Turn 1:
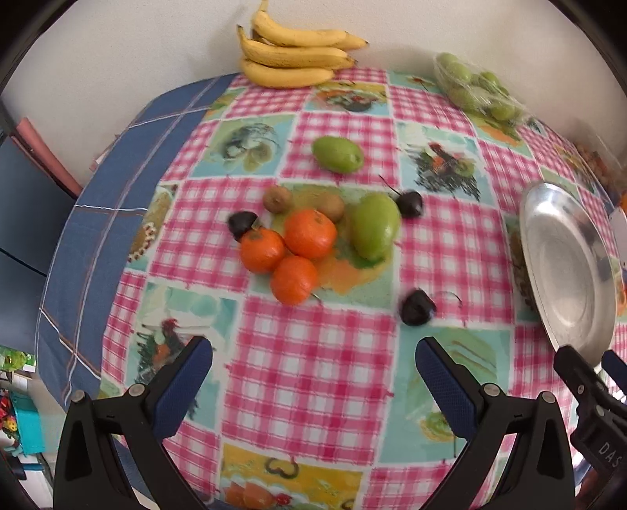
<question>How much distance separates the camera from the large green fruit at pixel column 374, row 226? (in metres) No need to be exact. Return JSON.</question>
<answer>{"result_m": 0.18}</answer>
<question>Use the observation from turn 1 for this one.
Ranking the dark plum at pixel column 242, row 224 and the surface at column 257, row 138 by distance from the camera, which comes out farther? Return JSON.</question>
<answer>{"result": "surface at column 257, row 138"}</answer>
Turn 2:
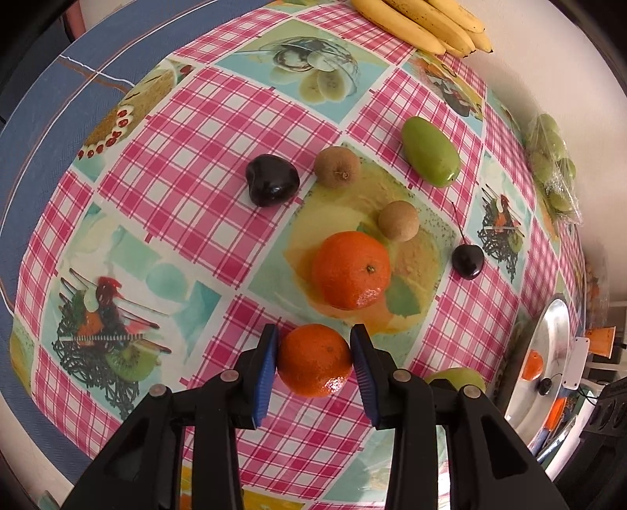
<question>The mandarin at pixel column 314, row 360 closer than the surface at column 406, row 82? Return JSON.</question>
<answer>{"result": true}</answer>
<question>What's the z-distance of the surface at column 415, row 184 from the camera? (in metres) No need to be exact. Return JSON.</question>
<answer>{"result_m": 0.16}</answer>
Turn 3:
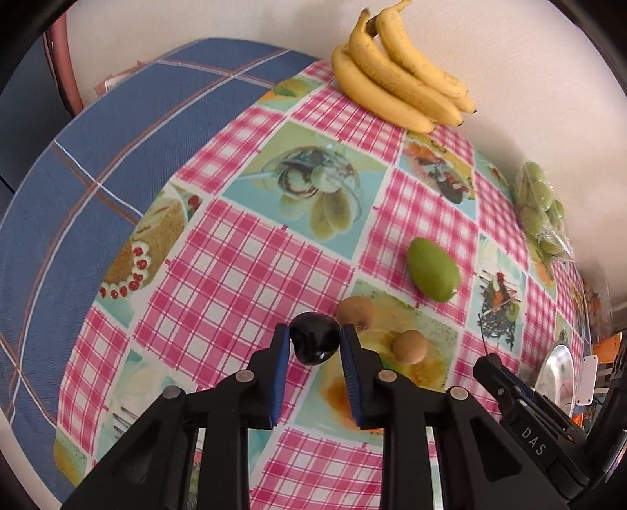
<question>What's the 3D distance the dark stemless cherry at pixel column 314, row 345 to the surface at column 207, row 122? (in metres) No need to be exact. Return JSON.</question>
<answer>{"result_m": 0.24}</answer>
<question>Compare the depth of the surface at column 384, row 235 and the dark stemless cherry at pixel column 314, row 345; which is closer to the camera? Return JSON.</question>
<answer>{"result": "dark stemless cherry at pixel column 314, row 345"}</answer>
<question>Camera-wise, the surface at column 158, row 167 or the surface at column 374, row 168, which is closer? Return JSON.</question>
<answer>{"result": "surface at column 158, row 167"}</answer>
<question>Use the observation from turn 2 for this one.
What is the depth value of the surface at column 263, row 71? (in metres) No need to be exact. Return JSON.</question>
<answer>{"result_m": 0.14}</answer>
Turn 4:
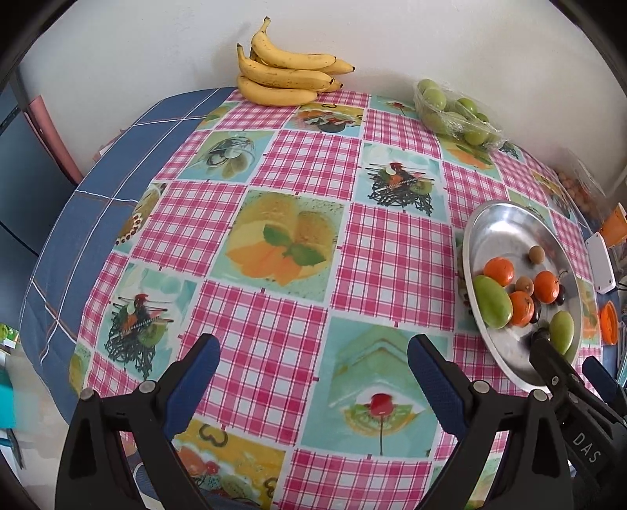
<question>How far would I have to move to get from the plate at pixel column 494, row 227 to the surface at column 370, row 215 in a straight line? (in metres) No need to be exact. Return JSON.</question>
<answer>{"result_m": 0.17}</answer>
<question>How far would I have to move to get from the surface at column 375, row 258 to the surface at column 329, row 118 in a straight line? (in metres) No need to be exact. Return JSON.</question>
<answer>{"result_m": 0.26}</answer>
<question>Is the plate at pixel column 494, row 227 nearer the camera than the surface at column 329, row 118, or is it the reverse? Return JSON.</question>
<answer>{"result": "plate at pixel column 494, row 227"}</answer>
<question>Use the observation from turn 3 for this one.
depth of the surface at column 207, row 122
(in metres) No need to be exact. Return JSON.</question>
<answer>{"result_m": 0.20}</answer>
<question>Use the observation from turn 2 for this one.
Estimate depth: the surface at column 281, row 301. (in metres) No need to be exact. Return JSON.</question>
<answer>{"result_m": 0.13}</answer>
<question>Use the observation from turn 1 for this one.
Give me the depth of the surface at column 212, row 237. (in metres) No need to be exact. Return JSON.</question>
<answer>{"result_m": 0.22}</answer>
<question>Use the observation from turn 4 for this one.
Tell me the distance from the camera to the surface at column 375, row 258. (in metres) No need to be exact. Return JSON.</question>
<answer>{"result_m": 0.23}</answer>
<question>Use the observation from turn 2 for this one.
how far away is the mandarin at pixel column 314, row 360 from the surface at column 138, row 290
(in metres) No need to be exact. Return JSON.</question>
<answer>{"result_m": 0.10}</answer>
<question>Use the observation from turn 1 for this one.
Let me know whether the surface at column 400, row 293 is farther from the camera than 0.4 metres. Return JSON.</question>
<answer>{"result": false}</answer>
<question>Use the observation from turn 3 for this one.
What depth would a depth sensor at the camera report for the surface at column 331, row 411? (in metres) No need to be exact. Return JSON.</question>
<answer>{"result_m": 0.15}</answer>
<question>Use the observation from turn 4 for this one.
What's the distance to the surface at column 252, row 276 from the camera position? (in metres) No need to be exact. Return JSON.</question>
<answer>{"result_m": 0.22}</answer>
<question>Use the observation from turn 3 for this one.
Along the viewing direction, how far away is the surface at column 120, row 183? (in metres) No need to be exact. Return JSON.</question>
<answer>{"result_m": 0.16}</answer>
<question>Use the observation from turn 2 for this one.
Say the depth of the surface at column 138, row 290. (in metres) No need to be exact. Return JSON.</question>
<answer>{"result_m": 0.11}</answer>
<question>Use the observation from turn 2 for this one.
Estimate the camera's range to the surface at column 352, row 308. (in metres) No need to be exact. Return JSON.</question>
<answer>{"result_m": 0.12}</answer>
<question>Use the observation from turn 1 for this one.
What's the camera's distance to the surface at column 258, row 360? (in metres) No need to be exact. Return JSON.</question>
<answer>{"result_m": 0.18}</answer>
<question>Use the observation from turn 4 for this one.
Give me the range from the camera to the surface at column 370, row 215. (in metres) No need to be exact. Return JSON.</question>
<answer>{"result_m": 0.25}</answer>
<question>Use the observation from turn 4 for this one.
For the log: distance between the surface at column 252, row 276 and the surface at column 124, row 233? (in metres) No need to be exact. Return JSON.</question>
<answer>{"result_m": 0.21}</answer>
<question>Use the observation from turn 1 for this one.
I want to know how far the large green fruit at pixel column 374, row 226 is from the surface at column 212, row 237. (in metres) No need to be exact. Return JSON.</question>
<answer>{"result_m": 0.15}</answer>
